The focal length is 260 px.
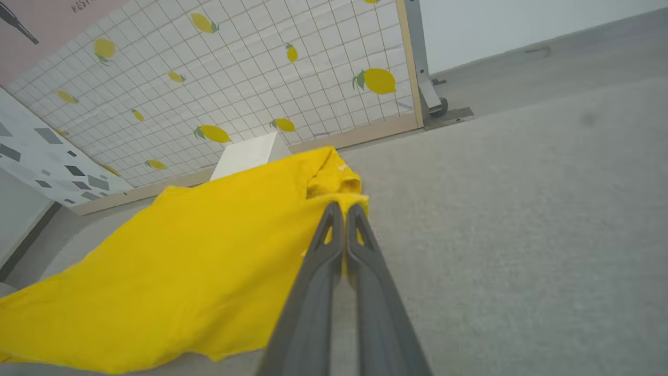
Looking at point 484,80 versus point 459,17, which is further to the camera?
point 484,80

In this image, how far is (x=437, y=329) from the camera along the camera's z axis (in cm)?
18.0

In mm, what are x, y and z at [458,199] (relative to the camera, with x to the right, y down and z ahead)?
(114, 11, 239)

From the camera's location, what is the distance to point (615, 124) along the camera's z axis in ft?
0.777

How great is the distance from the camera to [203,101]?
32.27 inches

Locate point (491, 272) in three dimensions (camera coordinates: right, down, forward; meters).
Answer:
(0.115, 0.062, 0.191)

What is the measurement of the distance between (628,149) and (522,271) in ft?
0.516

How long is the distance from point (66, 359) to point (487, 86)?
108.6 centimetres

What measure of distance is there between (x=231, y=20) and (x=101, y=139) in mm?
711

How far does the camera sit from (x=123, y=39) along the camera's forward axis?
0.680 meters

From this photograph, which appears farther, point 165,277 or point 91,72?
point 91,72

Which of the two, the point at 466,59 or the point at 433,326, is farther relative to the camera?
the point at 466,59

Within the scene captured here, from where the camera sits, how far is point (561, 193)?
21.1 cm

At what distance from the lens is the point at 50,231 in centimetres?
138.8

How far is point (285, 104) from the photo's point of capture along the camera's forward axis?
2.680 feet

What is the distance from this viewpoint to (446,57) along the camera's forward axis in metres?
0.858

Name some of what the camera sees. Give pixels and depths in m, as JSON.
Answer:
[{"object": "white block", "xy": [249, 152], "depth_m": 0.871}, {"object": "lemon-patterned wall", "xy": [233, 64], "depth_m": 0.727}]

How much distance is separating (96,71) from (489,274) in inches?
42.20
